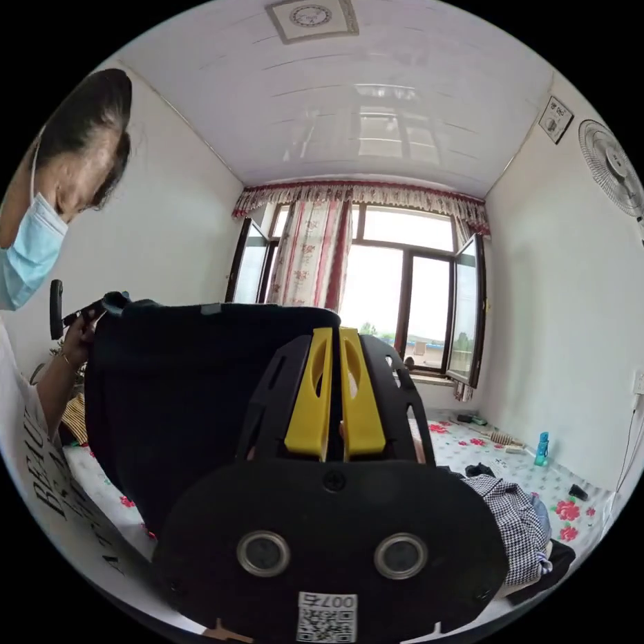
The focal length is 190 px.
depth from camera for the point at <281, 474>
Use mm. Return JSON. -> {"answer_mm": 44}
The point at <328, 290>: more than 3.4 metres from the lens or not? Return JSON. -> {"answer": false}
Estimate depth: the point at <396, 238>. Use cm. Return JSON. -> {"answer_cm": 189.8}
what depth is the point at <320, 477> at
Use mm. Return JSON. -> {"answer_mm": 43}
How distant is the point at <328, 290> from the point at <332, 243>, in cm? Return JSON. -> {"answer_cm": 49.3}
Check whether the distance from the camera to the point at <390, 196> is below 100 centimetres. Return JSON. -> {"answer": false}
